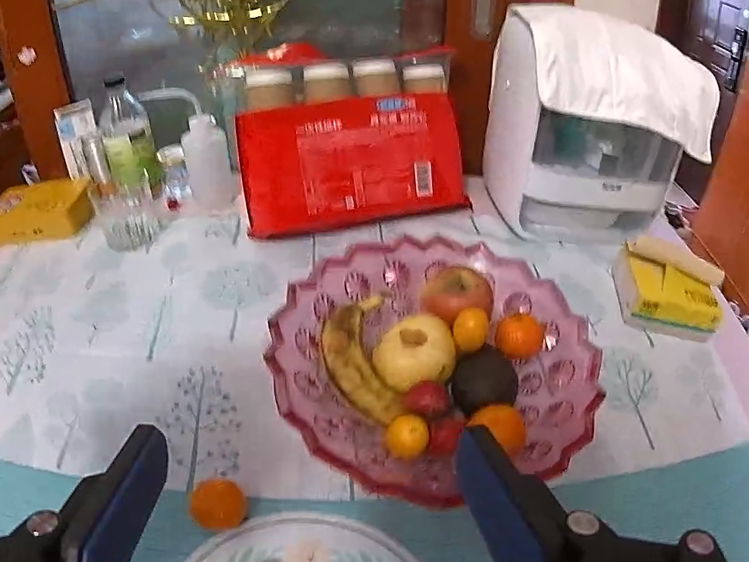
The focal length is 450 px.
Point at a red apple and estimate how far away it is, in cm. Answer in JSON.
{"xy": [459, 288], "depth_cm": 37.7}
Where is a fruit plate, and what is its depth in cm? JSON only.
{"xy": [562, 395], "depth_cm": 32.4}
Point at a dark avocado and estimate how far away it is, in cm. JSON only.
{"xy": [484, 378], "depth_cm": 33.2}
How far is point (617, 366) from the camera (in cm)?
39.1
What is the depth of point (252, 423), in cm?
37.5
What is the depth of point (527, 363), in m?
0.374
